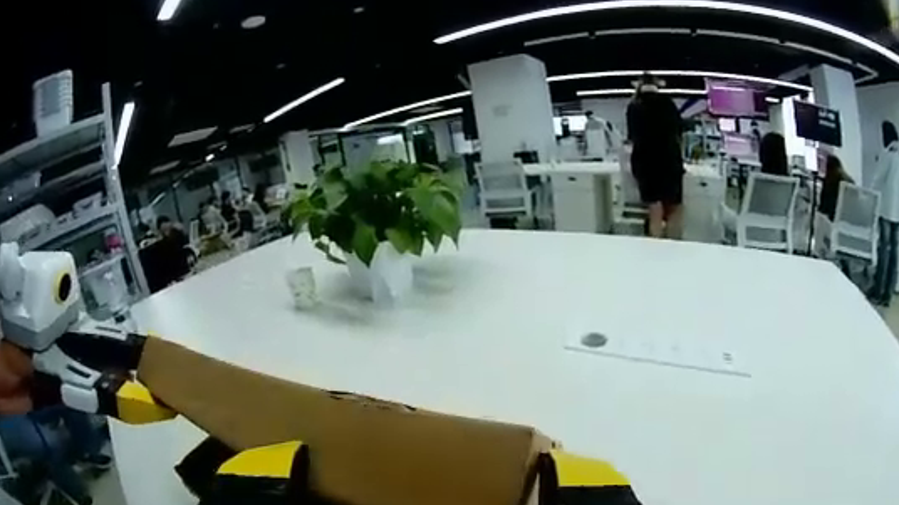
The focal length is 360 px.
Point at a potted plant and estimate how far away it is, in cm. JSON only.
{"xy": [378, 213], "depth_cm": 65.9}
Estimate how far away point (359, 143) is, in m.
5.673
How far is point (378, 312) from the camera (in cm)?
70.7
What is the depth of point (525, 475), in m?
0.087
